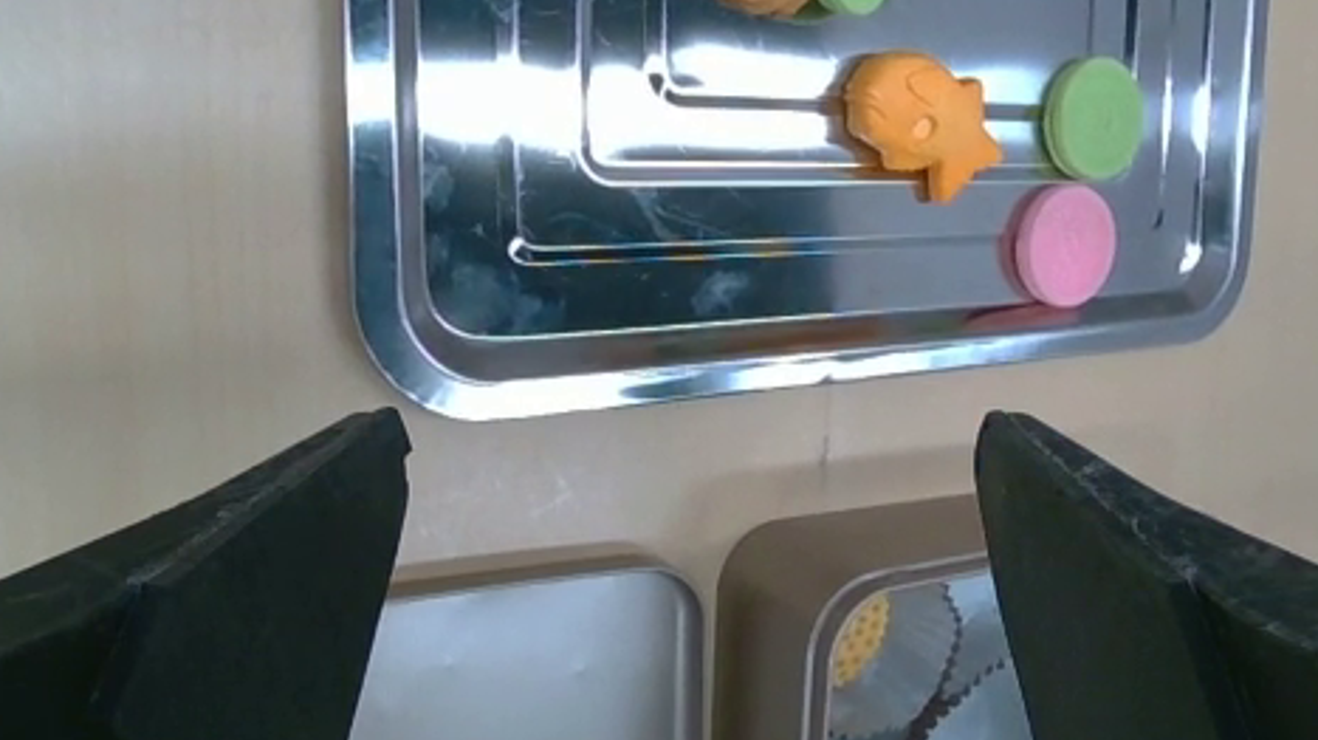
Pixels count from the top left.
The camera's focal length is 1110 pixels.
(1) Is a left pan the correct fix for the orange fish seen at <910, 111> being off-centre?
1. no 2. yes
Solution: 1.
(2) In a per-half count of items, which half's total, right or left, does the orange fish seen at <910, 111> add to?
1. left 2. right
Solution: 2.
